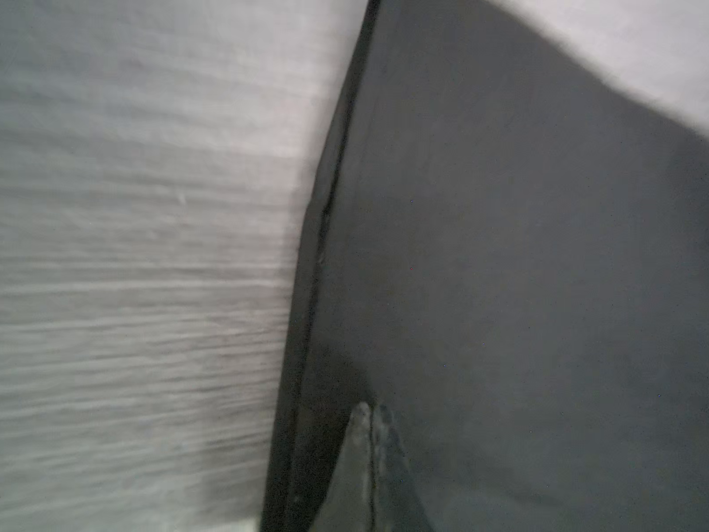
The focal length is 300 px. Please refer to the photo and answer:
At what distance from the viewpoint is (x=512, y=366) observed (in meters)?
0.110

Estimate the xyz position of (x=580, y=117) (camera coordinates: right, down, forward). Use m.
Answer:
(0.106, -0.065, 0.132)

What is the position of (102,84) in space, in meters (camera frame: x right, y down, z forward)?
(-0.077, -0.052, 0.093)

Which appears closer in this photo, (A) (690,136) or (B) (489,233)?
(B) (489,233)

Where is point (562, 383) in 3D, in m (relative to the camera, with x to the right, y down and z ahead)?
(0.082, 0.043, 0.114)

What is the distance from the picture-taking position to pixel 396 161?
0.353ft

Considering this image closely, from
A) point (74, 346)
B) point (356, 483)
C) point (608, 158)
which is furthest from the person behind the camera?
point (608, 158)

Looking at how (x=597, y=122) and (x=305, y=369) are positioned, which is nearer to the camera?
(x=305, y=369)

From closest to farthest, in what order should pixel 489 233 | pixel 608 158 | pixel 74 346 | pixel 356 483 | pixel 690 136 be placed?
1. pixel 356 483
2. pixel 74 346
3. pixel 489 233
4. pixel 608 158
5. pixel 690 136

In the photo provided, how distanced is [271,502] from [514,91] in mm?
167

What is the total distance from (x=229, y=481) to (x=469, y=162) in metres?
0.131

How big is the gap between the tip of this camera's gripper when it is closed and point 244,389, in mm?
41

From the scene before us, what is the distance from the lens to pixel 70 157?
91 millimetres

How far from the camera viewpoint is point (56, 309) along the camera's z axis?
0.089 metres

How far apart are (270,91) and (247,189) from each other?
1.36 inches

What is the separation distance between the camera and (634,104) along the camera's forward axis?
0.149 m

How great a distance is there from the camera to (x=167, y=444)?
95 millimetres

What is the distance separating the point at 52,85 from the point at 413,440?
0.513 feet

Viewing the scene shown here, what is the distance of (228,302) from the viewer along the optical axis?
3.96 inches

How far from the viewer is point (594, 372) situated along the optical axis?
118mm

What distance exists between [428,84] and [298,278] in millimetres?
83

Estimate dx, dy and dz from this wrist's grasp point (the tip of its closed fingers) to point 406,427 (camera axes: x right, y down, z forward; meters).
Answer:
(0.015, 0.007, 0.014)

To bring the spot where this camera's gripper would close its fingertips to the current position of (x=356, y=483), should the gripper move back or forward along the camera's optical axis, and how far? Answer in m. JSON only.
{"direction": "back", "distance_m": 0.030}

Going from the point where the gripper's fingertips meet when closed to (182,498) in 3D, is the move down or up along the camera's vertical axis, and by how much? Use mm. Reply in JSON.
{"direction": "down", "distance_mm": 18}

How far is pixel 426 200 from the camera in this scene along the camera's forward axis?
0.351 feet

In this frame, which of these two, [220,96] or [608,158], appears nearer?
[220,96]

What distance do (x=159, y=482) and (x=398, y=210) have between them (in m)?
0.109
